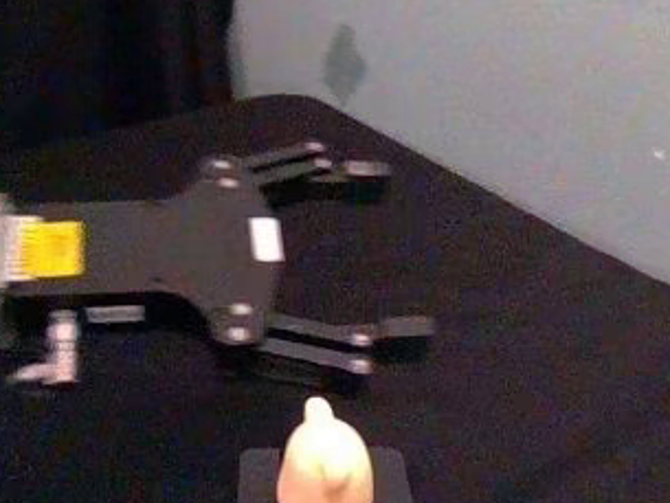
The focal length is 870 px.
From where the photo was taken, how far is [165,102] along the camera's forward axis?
3.015ft

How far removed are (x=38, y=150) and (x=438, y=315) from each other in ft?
1.350

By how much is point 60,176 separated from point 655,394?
1.545ft

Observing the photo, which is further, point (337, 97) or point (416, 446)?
point (337, 97)

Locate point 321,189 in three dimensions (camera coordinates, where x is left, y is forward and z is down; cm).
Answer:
(0.6, 34.6, -2.5)

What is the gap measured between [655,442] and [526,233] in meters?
0.198

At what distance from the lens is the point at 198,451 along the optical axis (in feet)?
1.329

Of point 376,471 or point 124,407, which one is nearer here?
point 376,471

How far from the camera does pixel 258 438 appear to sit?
41.3 centimetres

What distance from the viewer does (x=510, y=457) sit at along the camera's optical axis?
1.314 feet

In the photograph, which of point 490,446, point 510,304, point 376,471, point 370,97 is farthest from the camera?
point 370,97

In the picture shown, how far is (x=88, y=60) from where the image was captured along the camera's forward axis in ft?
2.962

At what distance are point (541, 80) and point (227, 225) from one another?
321 millimetres

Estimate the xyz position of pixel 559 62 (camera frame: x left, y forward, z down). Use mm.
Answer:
(-140, 547, -119)

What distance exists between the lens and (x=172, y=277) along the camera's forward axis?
29.7 centimetres

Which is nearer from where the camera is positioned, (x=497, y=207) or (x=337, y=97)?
(x=497, y=207)

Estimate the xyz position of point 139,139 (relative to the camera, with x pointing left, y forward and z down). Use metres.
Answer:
(0.172, 0.749, -0.099)

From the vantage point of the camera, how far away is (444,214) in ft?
1.990

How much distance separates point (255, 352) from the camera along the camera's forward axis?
29.0 cm

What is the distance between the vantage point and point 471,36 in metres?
0.609

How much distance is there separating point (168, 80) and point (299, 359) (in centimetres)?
67.5

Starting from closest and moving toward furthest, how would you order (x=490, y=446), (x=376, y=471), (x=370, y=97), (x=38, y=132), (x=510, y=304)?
(x=376, y=471), (x=490, y=446), (x=510, y=304), (x=370, y=97), (x=38, y=132)

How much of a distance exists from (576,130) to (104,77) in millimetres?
557
